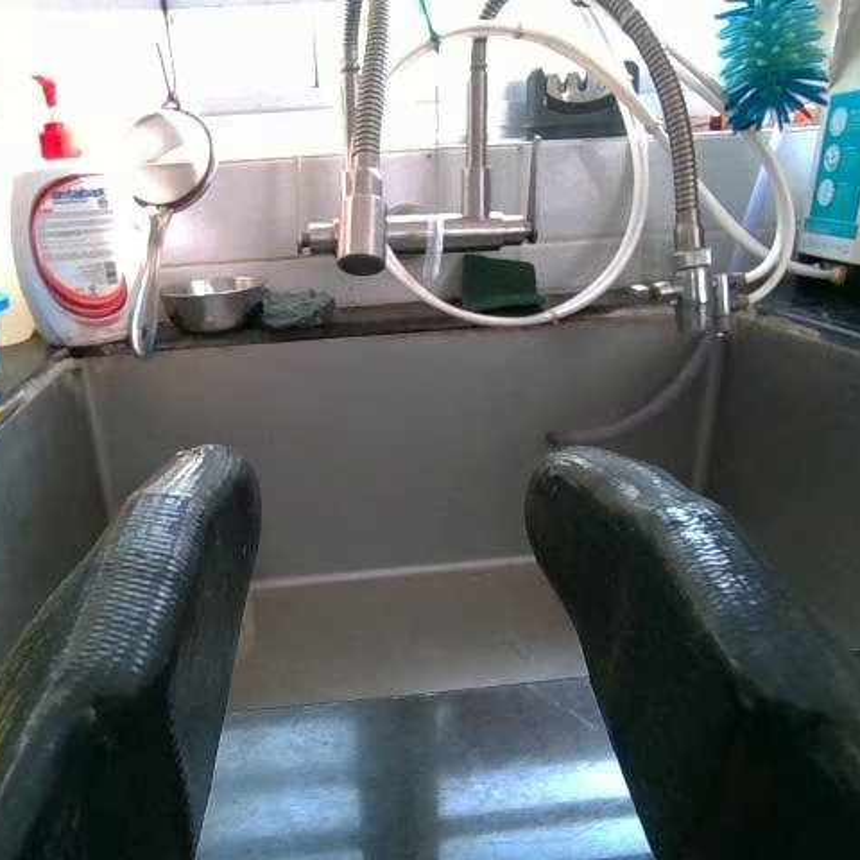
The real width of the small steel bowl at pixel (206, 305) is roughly 7.4 cm.
